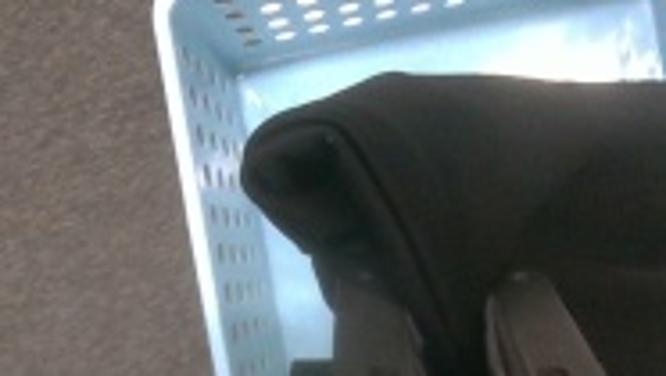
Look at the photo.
Camera-wise, the point at 166,270 or the basket at 230,73, which is closer?
basket at 230,73
What's the camera depth reading for the point at 145,252? (Unit: cm)
102.4
Say the depth of the point at 162,327. (Unit: cm)
101.2
Checking: how far is the point at 316,220 from my camera right now? (Unit: cm)
11.6
Depth comparison between the point at 223,223 and the point at 1,234: which is farther?
point at 1,234
